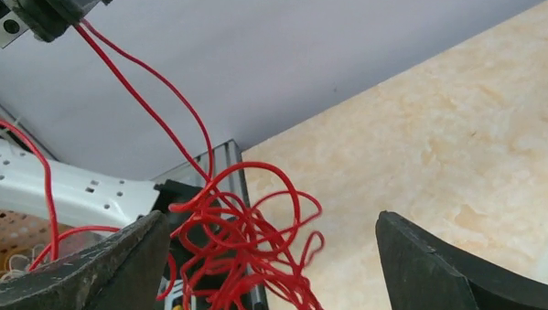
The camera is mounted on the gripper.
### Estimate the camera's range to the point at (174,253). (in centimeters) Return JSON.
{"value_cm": 39.7}

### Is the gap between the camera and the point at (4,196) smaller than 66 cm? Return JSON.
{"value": true}

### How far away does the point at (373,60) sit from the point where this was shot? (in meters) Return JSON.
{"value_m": 0.702}

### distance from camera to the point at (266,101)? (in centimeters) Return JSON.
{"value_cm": 71.6}

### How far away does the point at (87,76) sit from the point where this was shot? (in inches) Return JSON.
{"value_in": 25.3}

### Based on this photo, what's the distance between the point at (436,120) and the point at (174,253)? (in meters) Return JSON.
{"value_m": 0.390}

